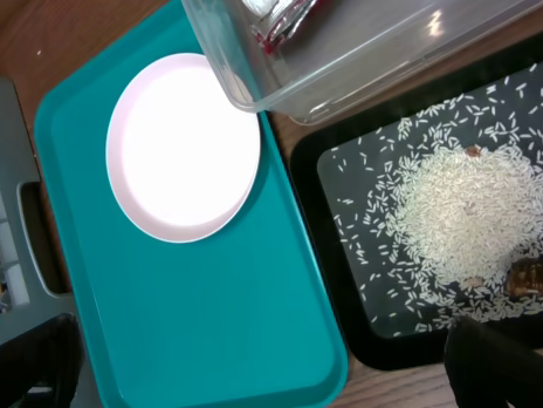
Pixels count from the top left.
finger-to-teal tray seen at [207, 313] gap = 31 cm
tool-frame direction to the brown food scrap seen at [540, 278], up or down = down
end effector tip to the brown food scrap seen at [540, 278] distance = 25 cm
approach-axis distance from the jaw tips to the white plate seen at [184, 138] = 31 cm
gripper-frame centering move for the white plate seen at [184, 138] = left: 8 cm and down: 4 cm
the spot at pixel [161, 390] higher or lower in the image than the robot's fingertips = lower
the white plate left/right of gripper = left
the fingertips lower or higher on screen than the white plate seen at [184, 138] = lower
